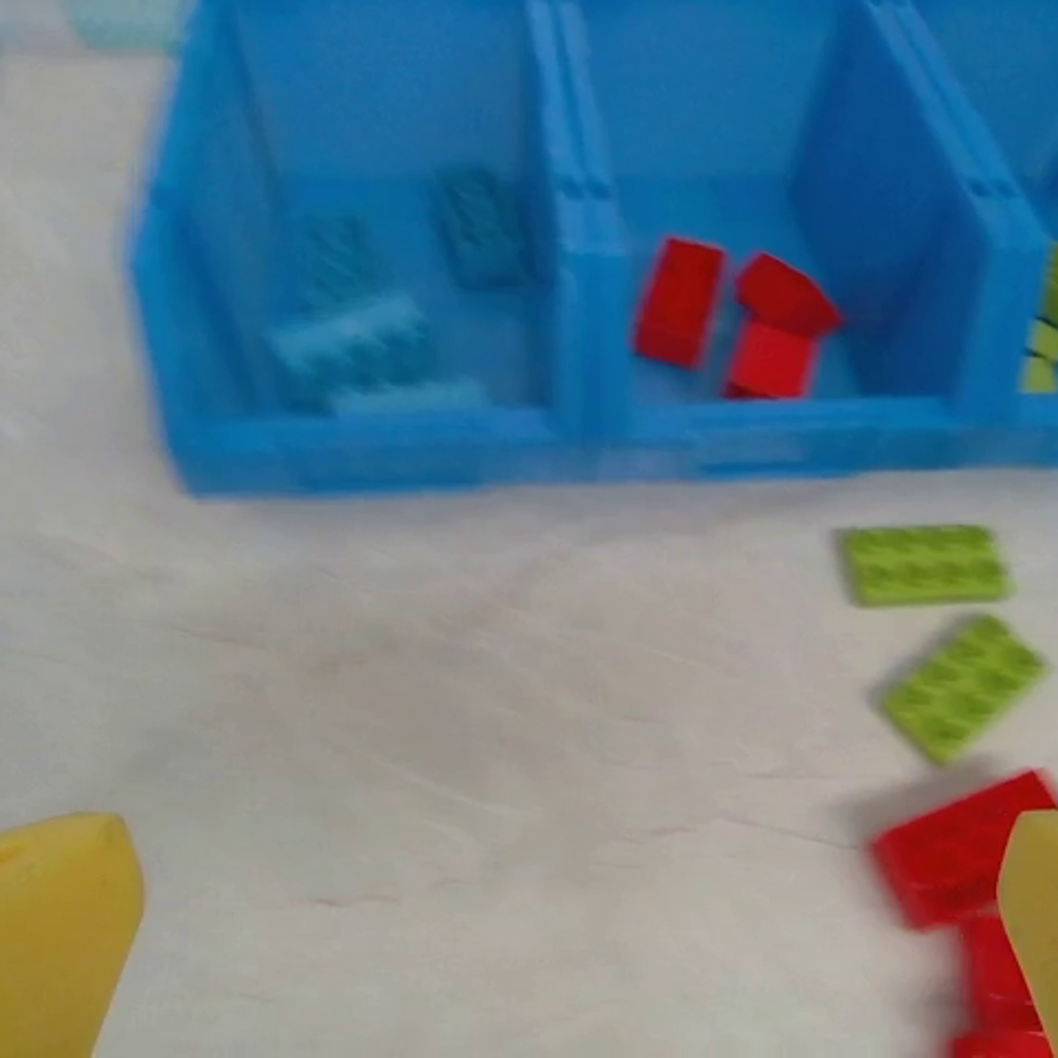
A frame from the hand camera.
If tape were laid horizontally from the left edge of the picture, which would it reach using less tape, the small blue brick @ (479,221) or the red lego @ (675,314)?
the small blue brick
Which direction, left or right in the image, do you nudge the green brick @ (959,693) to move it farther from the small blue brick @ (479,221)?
right
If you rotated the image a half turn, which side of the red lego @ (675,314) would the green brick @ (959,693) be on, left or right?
left
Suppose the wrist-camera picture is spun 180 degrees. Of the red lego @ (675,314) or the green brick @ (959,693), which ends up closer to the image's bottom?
the red lego
